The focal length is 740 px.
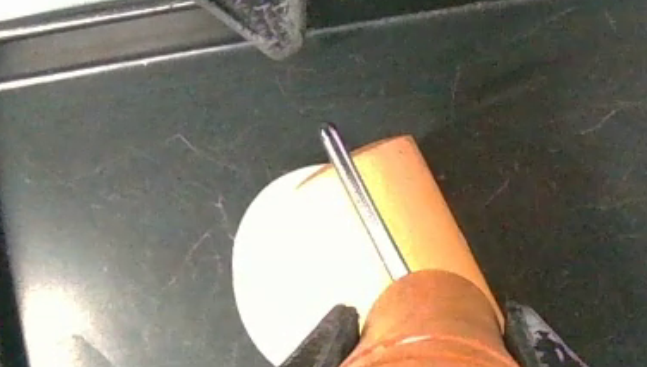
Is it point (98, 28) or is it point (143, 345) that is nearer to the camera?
point (98, 28)

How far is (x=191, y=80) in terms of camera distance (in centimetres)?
26.2

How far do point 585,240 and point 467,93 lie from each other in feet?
0.20

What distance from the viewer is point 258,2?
0.22 meters

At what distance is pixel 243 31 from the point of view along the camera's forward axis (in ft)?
0.75

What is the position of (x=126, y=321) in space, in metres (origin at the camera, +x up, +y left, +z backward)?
(-0.050, 0.069, -0.277)

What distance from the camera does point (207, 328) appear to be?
0.27m

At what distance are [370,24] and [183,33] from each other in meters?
0.06

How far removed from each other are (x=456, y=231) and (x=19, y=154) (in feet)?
0.56

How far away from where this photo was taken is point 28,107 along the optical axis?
0.928ft

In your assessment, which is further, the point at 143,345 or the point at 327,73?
the point at 143,345

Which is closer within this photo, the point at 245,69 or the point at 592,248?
the point at 592,248

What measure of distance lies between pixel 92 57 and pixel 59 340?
0.340 ft

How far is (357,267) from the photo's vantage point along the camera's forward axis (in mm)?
192

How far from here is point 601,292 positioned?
0.22 metres

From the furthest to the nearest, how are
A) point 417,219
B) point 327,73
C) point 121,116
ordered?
point 121,116
point 327,73
point 417,219

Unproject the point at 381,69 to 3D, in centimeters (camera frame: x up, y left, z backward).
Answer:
(3.6, -1.9, -24.1)

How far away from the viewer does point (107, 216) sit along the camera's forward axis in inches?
10.86

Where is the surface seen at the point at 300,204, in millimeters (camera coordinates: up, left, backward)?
(-6, 5, -202)

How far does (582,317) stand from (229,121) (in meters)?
0.13

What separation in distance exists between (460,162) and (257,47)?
72 millimetres

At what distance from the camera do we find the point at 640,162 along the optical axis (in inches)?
8.51

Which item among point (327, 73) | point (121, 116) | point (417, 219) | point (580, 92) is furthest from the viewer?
point (121, 116)
